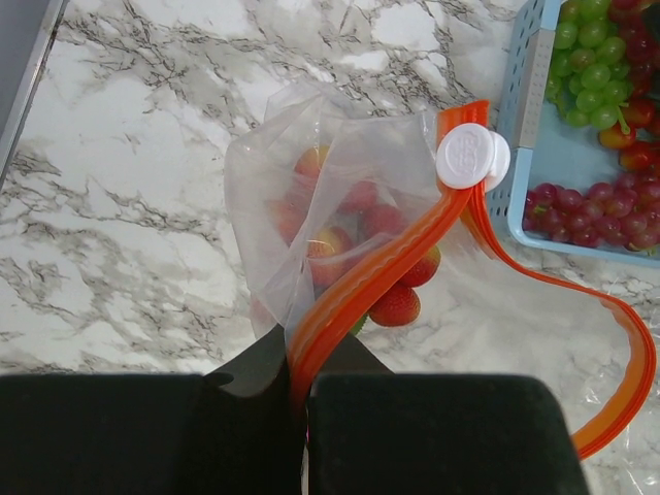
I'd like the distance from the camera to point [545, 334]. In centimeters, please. Its depth is about 36.9 centimeters.
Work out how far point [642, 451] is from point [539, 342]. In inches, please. It's about 5.9 inches.
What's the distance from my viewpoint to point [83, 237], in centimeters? It's roughly 34.1 centimeters from the lens.
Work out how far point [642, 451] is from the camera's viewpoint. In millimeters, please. 382 millimeters or so.
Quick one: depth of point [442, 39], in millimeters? Its depth is about 344 millimeters.
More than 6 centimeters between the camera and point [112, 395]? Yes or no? No.
